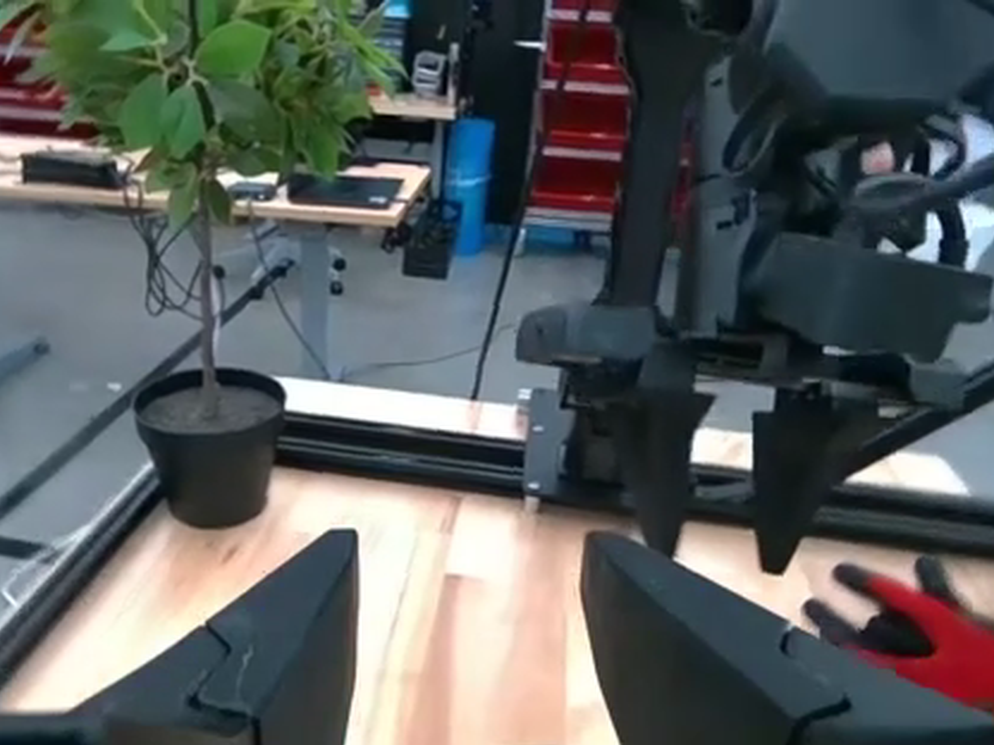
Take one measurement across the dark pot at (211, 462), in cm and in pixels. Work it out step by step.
Physical size ≈ 9.8 cm
Edges: (146, 447), (275, 447)
Size in pixels = 275 - 146 = 129 px
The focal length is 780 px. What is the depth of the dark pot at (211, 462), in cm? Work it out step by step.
Depth = focal length × physical size / size in pixels = 780 × 9.8 / 129 = 59.3 cm
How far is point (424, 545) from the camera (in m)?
0.620
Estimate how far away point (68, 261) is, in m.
3.913
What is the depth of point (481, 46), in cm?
422.9
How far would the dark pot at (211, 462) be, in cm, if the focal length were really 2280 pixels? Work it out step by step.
Depth = focal length × physical size / size in pixels = 2280 × 9.8 / 129 = 173.2 cm
